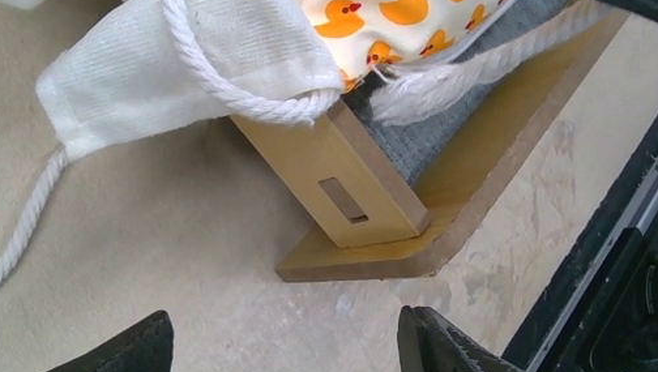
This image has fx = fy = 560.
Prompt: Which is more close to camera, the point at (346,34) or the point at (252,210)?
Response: point at (346,34)

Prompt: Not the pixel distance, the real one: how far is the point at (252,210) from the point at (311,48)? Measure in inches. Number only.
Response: 4.9

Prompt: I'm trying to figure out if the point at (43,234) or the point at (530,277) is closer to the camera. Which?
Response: point at (43,234)

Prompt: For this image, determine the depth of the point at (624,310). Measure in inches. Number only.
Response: 15.8

